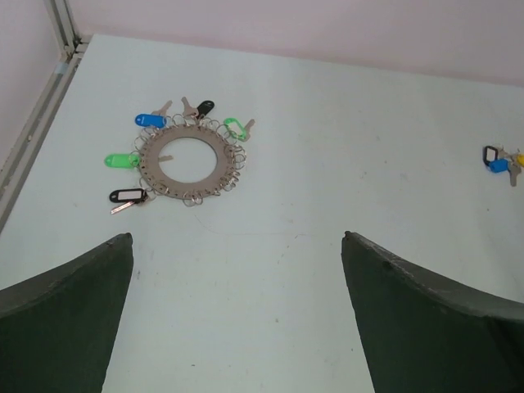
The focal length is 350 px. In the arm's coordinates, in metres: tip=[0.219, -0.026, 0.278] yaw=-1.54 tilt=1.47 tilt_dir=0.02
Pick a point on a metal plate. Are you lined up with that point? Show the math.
Metal plate: pixel (179, 190)
Spot straight below the gripper: (213, 358)
Error right in the image ≈ -0.055 m
Error up in the image ≈ 0.214 m
Image right, in the arm's axes = (cos(yaw), sin(yaw)) = (cos(-1.54), sin(-1.54)) = (0.031, -1.000)
Image up, in the arm's axes = (-sin(yaw), cos(yaw)) = (1.000, 0.031)
Move = error right × image right + error up × image up = -0.055 × (0.031, -1.000) + 0.214 × (1.000, 0.031) = (0.212, 0.062) m
Goal = tip + move = (0.219, -0.026) + (0.212, 0.062) = (0.431, 0.036) m
Length of the move = √(0.212² + 0.062²) = 0.221 m
Lined up (within 0.02 m)? 0.221 ≥ 0.02, so no
